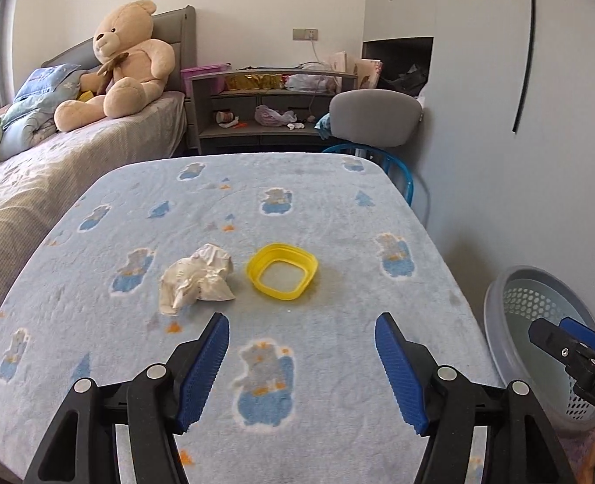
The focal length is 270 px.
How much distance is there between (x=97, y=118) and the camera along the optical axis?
37.17 inches

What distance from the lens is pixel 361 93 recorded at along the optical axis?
0.79m

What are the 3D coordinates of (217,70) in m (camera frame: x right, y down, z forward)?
(-0.467, -1.009, 1.300)

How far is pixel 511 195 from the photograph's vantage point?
49.5 centimetres

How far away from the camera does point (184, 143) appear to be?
1423mm

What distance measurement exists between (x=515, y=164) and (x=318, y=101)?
4.038 ft

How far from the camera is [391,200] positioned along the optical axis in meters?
0.45

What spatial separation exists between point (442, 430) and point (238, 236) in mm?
337

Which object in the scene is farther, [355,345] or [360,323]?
[360,323]

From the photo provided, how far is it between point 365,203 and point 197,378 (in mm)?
409

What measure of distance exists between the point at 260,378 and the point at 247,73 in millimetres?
1461

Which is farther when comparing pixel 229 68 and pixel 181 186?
pixel 229 68

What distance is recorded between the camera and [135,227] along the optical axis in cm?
37.4

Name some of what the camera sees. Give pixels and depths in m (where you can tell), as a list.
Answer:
- basket (532,307)
- grey chair (375,117): 0.862 m
- yellow plastic lid ring (281,275)
- large teddy bear (125,62): 1.040 m
- blue blanket-covered table (300,202): 0.434 m

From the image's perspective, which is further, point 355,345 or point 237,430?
point 355,345

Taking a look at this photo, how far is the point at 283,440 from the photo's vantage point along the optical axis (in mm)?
167

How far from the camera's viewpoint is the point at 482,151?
589 mm

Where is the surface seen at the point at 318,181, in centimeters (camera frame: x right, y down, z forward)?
(3.8, -11.5, 49.9)
